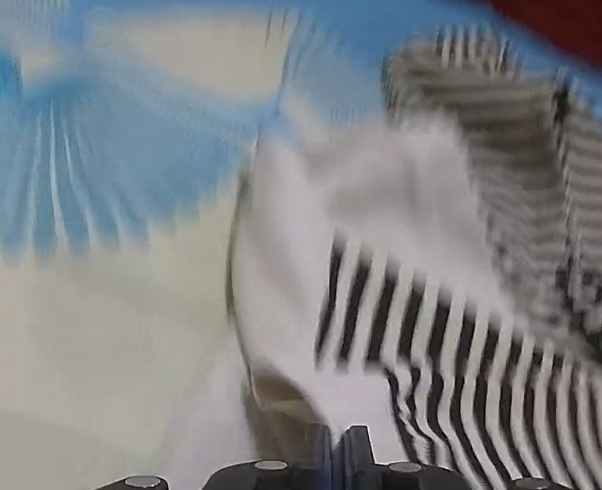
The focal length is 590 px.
Checking the spot at (x=559, y=39) against the spot at (x=586, y=360), the one with less depth is the spot at (x=586, y=360).
The straight-line distance between the spot at (x=120, y=214) and the garment seen at (x=512, y=367) is 21.9cm.
Going straight from the spot at (x=463, y=246) to the spot at (x=587, y=273) covers 10.6cm.
The depth of the garment seen at (x=512, y=367) is 30.0cm.
